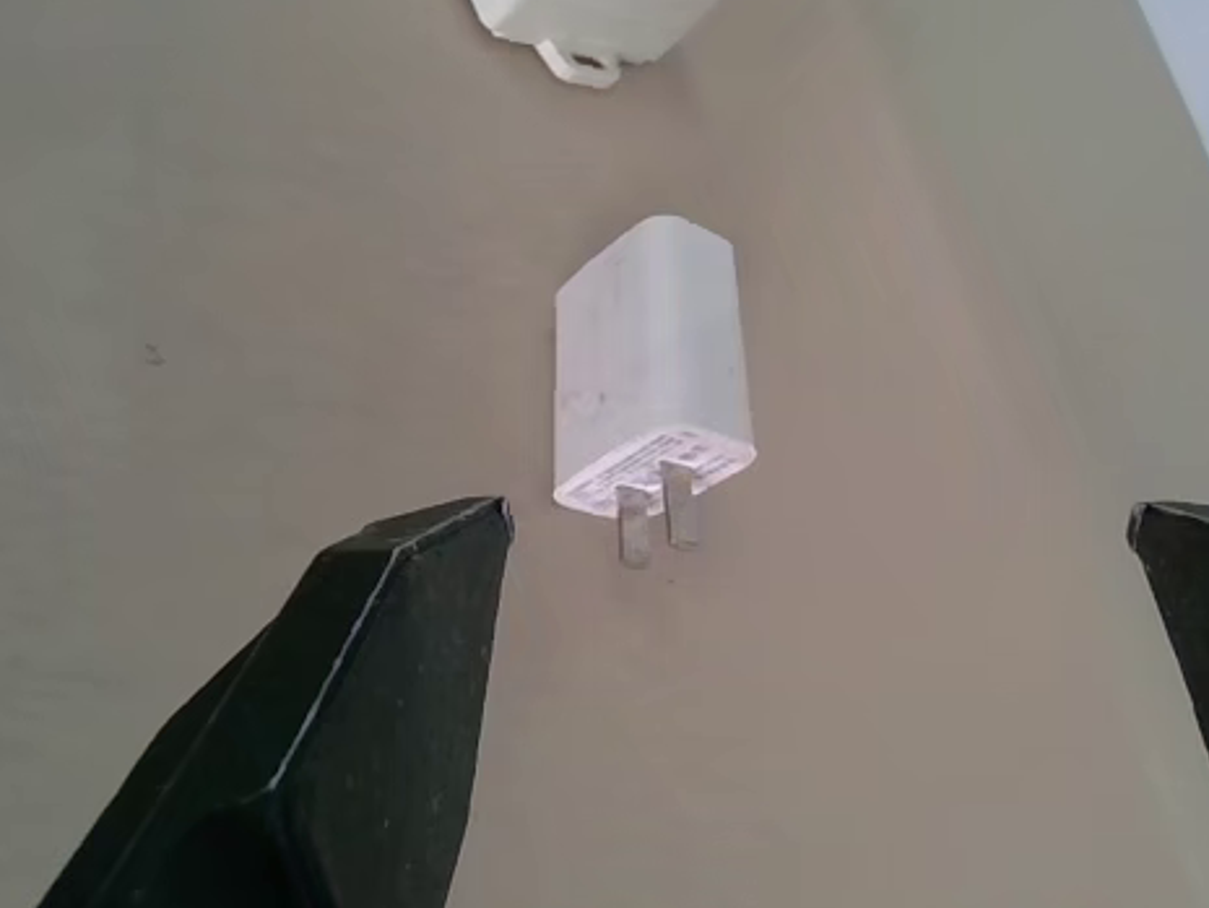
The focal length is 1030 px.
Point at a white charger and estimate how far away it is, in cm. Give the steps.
Location: (651, 365)
Edges: (655, 217), (655, 511)
Size in pixels = 511 - 217 = 294 px
Real size ~ 5.7 cm
Depth = focal length * real size / size in pixels = 1030 * 5.7 / 294 = 20.0 cm
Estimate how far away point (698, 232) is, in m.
0.202
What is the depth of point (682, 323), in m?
0.189
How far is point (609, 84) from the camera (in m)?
0.248
